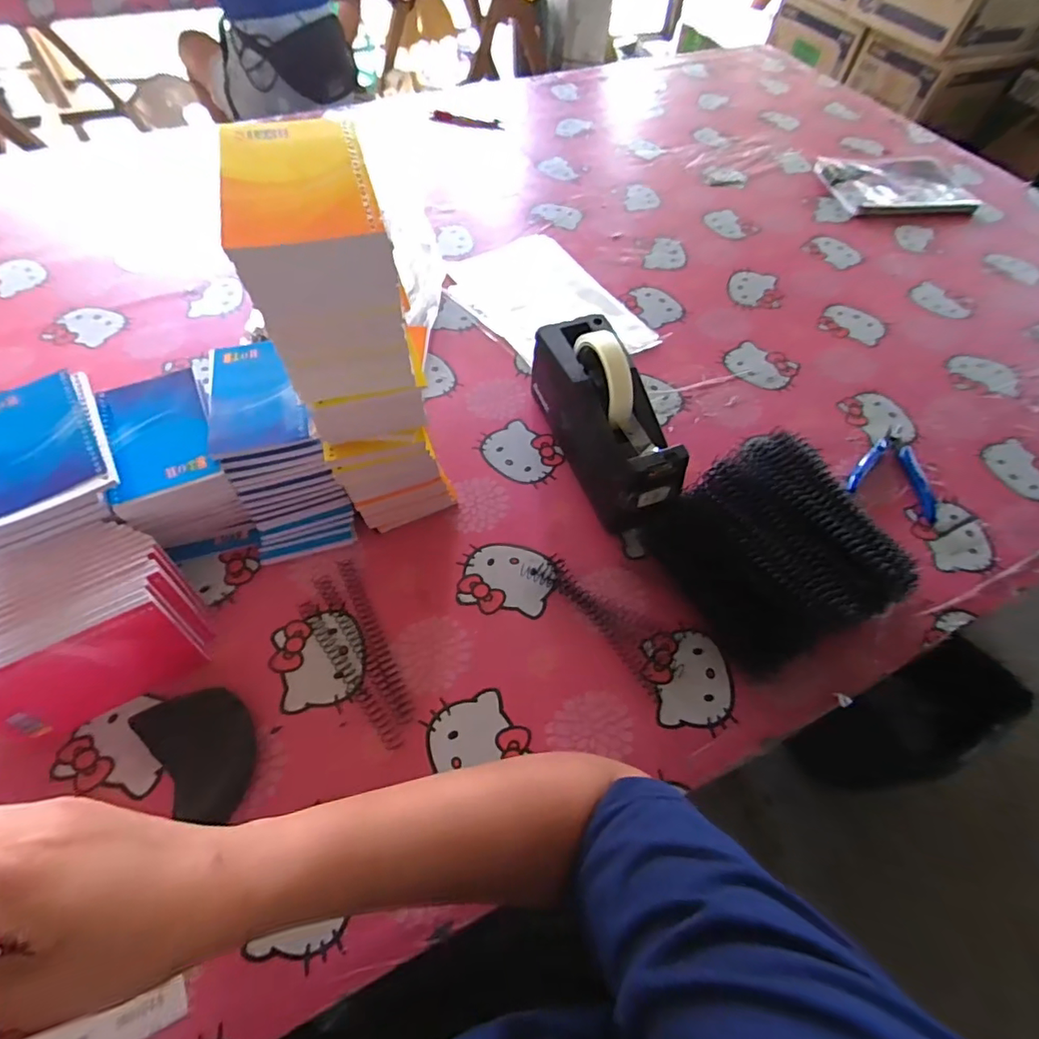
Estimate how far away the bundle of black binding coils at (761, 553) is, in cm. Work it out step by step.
Opposite edges: (713, 465), (841, 633)
Physical size ≈ 18.0 cm
Apparent size = sqrt((841 - 713)^2 + (633 - 465)^2) = 211 px
Focal length ≈ 530 px
Depth = focal length * physical size / apparent size = 530 * 18.0 / 211 = 45.2 cm
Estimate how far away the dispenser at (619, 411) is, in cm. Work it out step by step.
Opposite edges: (551, 324), (657, 510)
Physical size ≈ 20.5 cm
Apparent size = sqrt((657 - 551)^2 + (510 - 324)^2) = 214 px
Depth = focal length * physical size / apparent size = 530 * 20.5 / 214 = 50.8 cm
